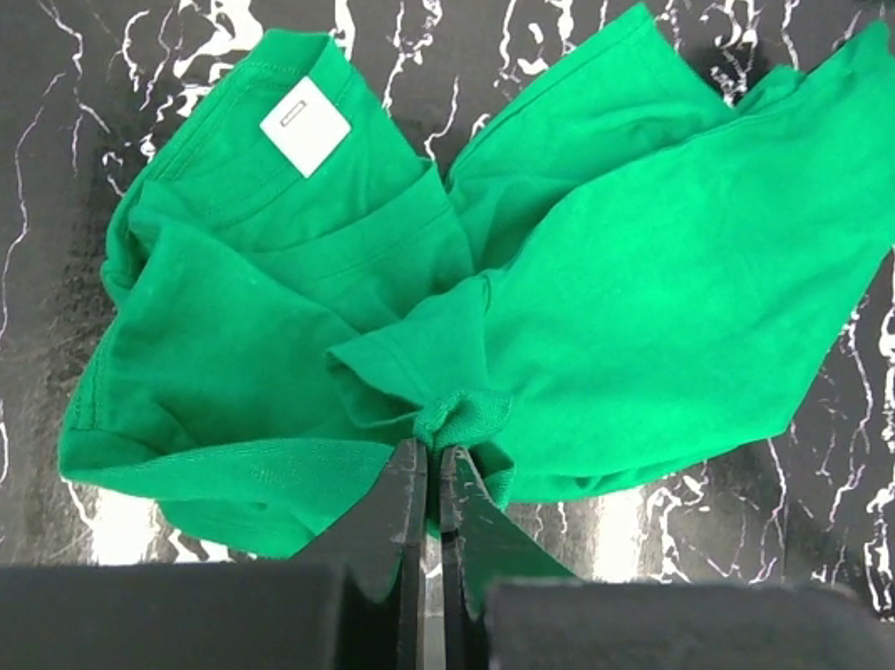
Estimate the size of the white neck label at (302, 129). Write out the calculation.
Real size ≈ 3.1 cm
Edges: (281, 151), (330, 103)
Apparent size = √((330 - 281)² + (151 - 103)²) = 69 px
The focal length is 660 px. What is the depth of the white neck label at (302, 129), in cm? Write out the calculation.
Depth = focal length · real size / apparent size = 660 · 3.1 / 69 = 29.7 cm
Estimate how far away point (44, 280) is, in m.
0.295
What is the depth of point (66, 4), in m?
0.303
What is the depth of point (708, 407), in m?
0.349
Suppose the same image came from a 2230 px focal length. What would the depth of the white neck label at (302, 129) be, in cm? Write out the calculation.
Depth = focal length · real size / apparent size = 2230 · 3.1 / 69 = 100.2 cm
